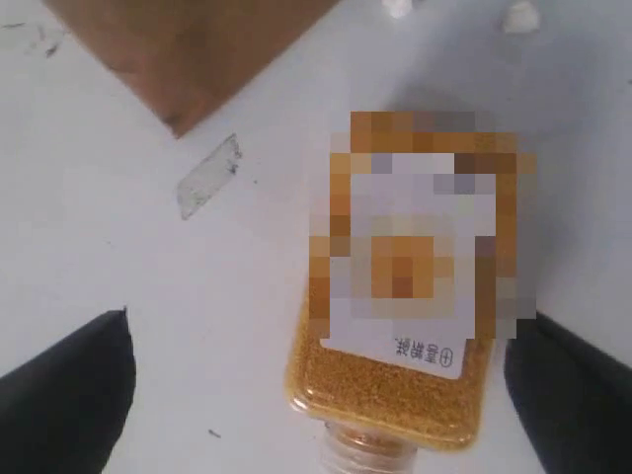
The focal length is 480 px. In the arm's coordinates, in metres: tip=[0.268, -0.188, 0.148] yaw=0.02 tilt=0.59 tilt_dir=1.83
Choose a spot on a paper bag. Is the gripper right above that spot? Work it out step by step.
Paper bag: at (189, 50)
Spot straight below the gripper: (349, 334)
Gap right in the image ~ -0.076 m
Gap up in the image ~ 0.134 m
Image right, in the arm's axes = (cos(yaw), sin(yaw)) = (cos(0.02), sin(0.02)) = (1.000, 0.020)
Image up, in the arm's axes = (-sin(yaw), cos(yaw)) = (-0.020, 1.000)
Move = gap right * image right + gap up * image up = -0.076 * (1.000, 0.020) + 0.134 * (-0.020, 1.000) = (-0.079, 0.132) m
Goal = tip + move = (0.268, -0.188) + (-0.079, 0.132) = (0.189, -0.056) m
Distance to move = sqrt((-0.079)**2 + 0.132**2) = 0.154 m
Lined up (within 0.02 m)? 0.154 >= 0.02, so no
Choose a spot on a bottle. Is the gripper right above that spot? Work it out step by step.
Bottle: at (405, 297)
Spot straight below the gripper: (349, 334)
Gap right in the image ~ 0.022 m
Gap up in the image ~ 0.015 m
Image right, in the arm's axes = (cos(yaw), sin(yaw)) = (cos(0.02), sin(0.02)) = (1.000, 0.020)
Image up, in the arm's axes = (-sin(yaw), cos(yaw)) = (-0.020, 1.000)
Move = gap right * image right + gap up * image up = 0.022 * (1.000, 0.020) + 0.015 * (-0.020, 1.000) = (0.022, 0.015) m
Goal = tip + move = (0.268, -0.188) + (0.022, 0.015) = (0.290, -0.173) m
Distance to move = sqrt(0.022**2 + 0.015**2) = 0.027 m
Lined up (within 0.02 m)? 0.027 >= 0.02, so no
